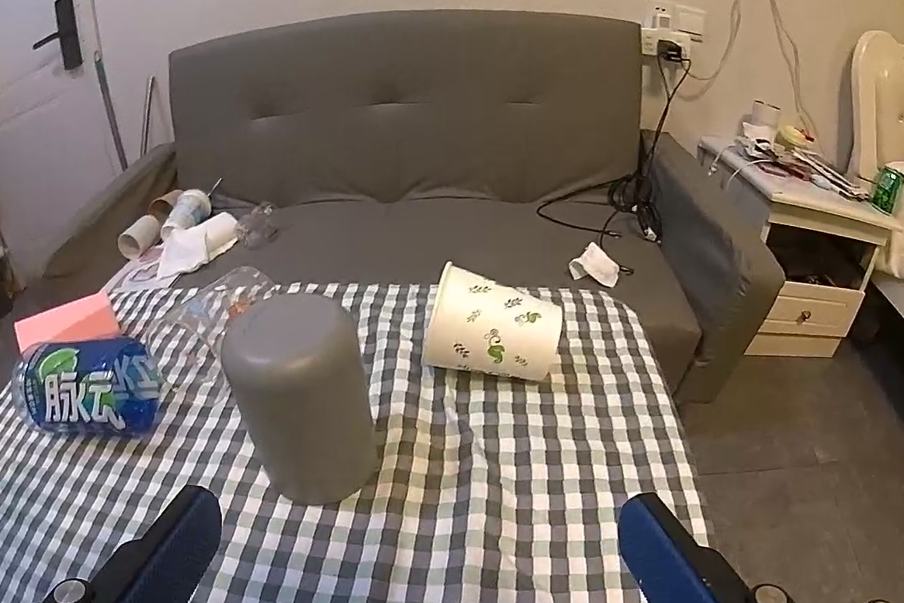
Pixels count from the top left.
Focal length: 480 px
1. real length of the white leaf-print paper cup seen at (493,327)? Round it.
~8 centimeters.
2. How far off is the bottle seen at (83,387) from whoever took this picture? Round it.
~26 centimeters.
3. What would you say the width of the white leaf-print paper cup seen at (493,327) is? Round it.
~6 centimeters.
